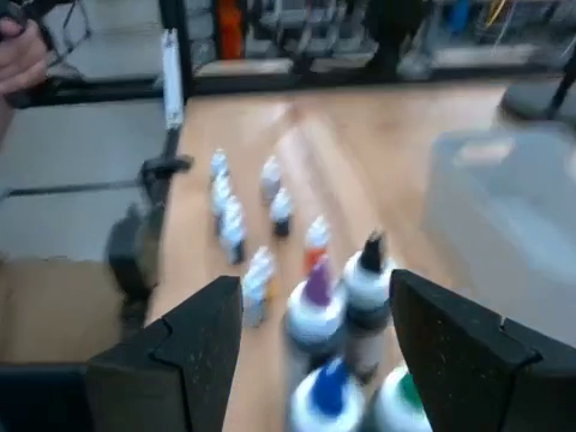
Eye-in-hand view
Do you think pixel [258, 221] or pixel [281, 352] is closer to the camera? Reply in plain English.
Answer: Should be pixel [281, 352].
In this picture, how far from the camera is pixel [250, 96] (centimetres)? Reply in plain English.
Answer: It's roughly 67.7 cm from the lens.
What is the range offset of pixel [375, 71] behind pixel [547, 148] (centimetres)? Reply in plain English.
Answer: 31.5 cm farther.
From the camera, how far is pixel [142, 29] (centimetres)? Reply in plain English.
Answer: The camera is 427.6 cm from pixel [142, 29].
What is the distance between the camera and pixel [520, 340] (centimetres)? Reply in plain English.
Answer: Pixel [520, 340] sits about 6.7 cm away.
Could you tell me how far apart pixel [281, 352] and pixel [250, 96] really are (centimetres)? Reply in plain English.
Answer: Just about 50.2 cm.
